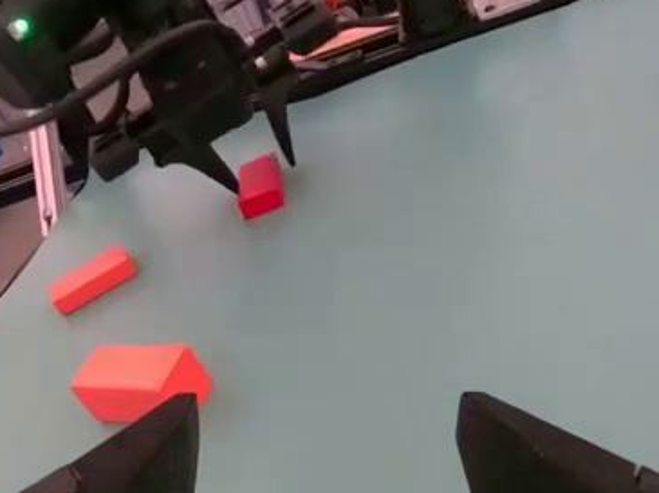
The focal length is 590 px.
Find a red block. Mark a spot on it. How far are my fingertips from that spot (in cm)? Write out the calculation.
Where the fingertips would meet: at (329, 417), depth ≈ 10.9 cm
Red block: at (130, 376), depth ≈ 26.4 cm
Forward = object depth - fingertip depth = 26.4 - 10.9 = 15.5 cm
Right of the fingertips ≈ -7.4 cm
Down from the fingertips ≈ 0.8 cm
Total distance = sqrt(forward^2 + right^2 + down^2) = sqrt(15.5^2 + (-7.4)^2 + 0.8^2) = 17.2 cm
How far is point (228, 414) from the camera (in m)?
0.266
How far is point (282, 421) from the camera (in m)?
0.251
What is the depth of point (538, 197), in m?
0.295
